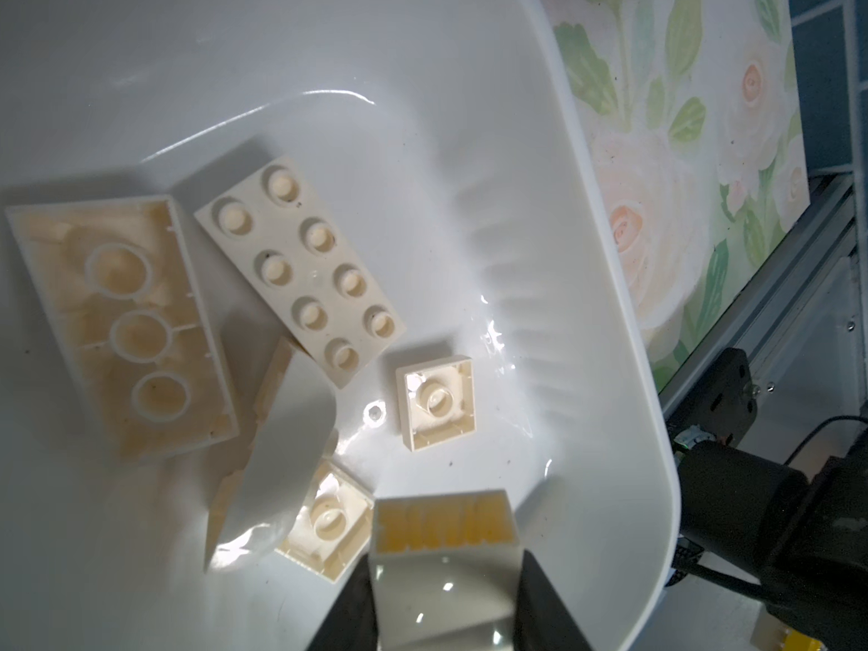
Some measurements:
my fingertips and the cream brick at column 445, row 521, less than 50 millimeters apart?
yes

